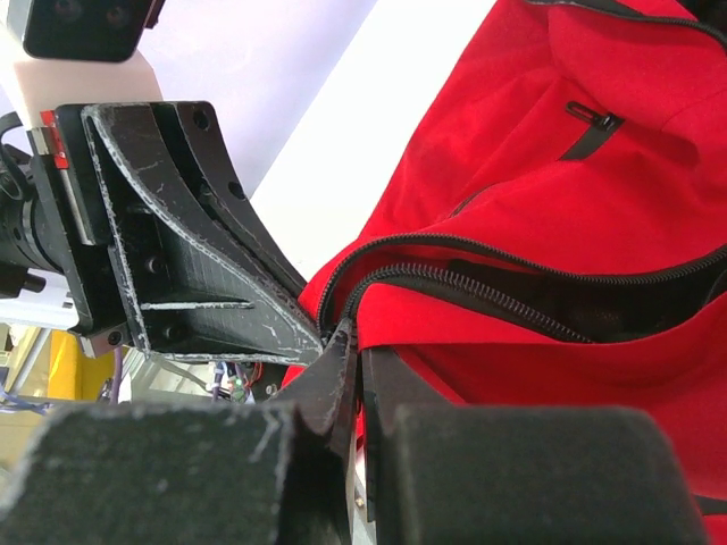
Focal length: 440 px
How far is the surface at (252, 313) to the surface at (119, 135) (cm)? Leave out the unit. 7.8
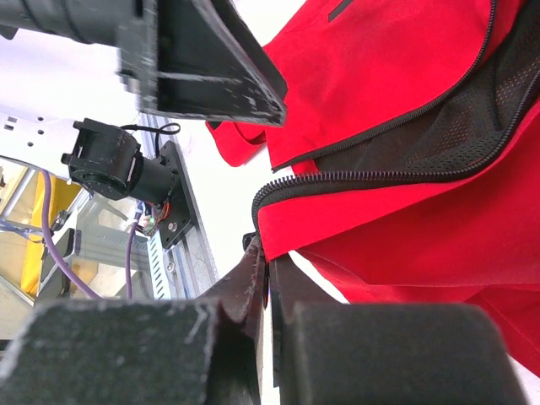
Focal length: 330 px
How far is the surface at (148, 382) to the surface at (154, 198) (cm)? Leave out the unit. 48.5
